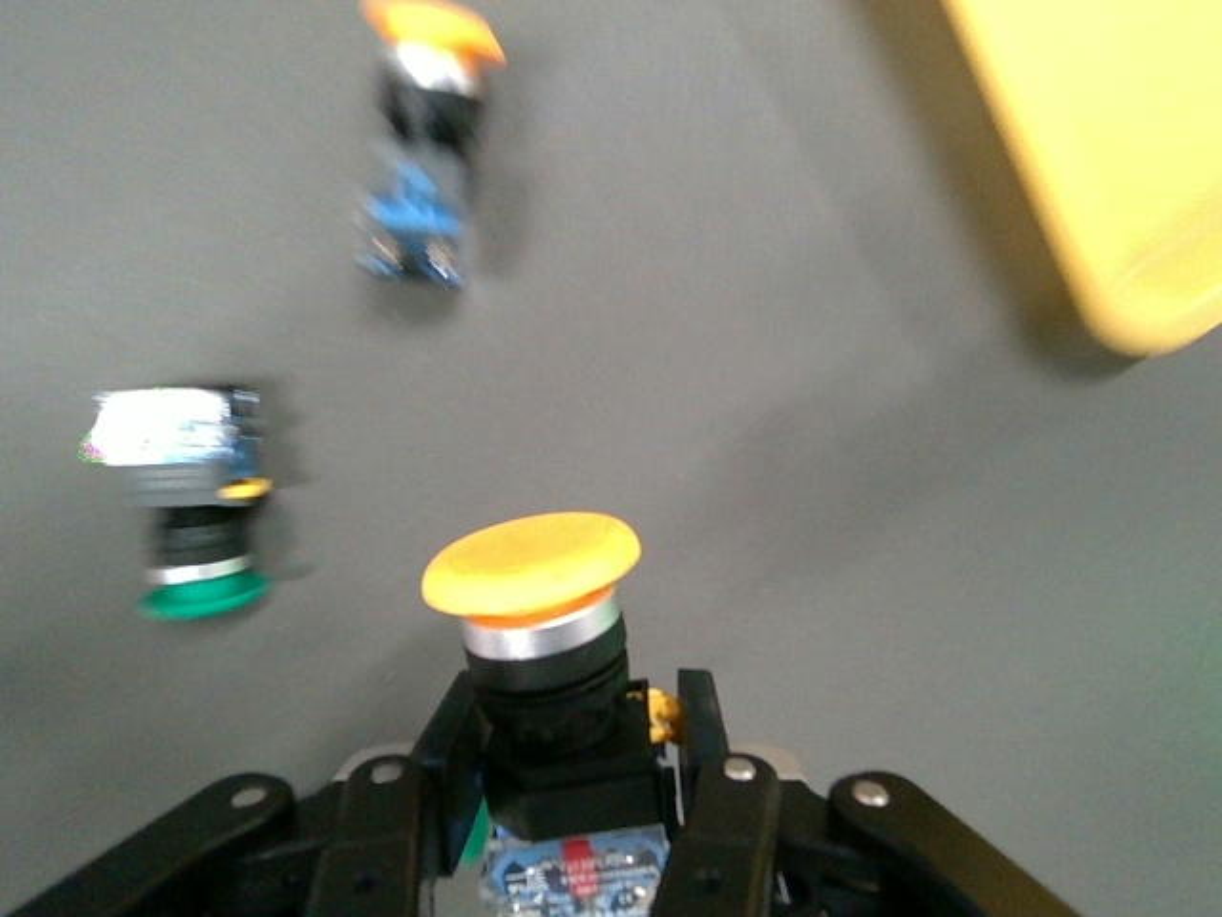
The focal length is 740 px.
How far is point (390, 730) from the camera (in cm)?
30.2
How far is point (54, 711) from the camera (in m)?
0.282
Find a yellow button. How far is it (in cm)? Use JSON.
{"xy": [524, 568], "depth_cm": 12.7}
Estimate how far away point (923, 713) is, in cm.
33.3
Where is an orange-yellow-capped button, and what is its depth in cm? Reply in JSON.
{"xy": [464, 37], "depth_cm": 21.8}
